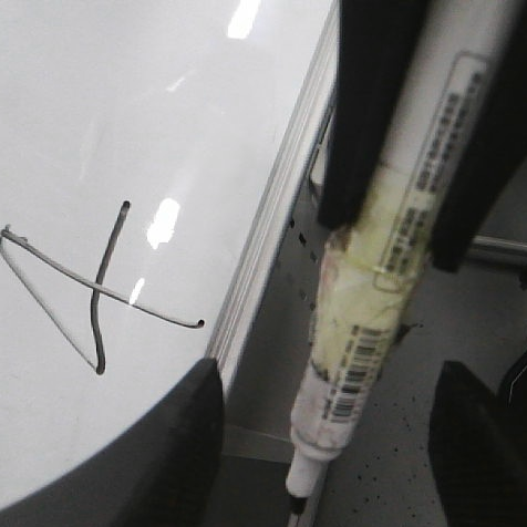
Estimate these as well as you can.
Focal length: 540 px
the depth at the marker seen at [379, 266]?
A) 3.5 inches
B) 1.8 inches
A) 3.5 inches
Find the left/right offset of the marker seen at [379, 266] relative to the tips of the gripper.
0.3 inches right
Gripper vs the marker seen at [379, 266] in the camera picture: move up or move down to point straight at it?
A) up
B) down
A) up
